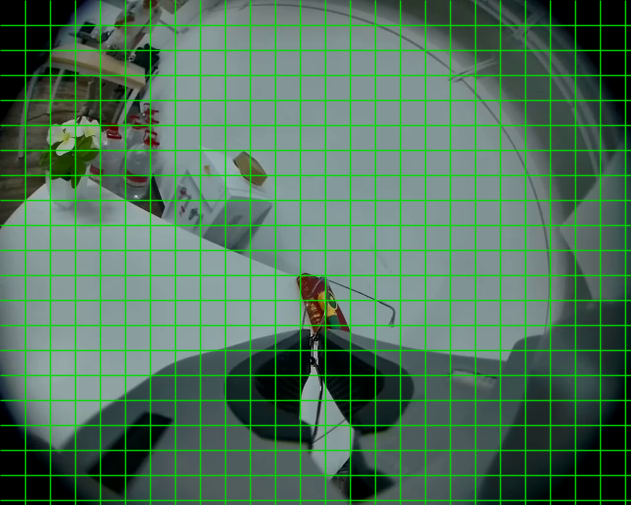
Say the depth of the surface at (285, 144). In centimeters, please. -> That's 65.4 centimeters.
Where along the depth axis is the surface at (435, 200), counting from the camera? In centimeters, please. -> Around 55.5 centimeters.
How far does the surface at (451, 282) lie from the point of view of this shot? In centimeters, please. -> Its depth is about 59.7 centimeters.
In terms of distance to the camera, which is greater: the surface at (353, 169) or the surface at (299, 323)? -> It would be the surface at (353, 169).
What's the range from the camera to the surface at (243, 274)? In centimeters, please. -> It's roughly 39.3 centimeters from the lens.
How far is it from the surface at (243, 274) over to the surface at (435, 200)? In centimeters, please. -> About 83.3 centimeters.
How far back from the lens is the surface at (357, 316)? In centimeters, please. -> The surface at (357, 316) sits about 74.3 centimeters away.
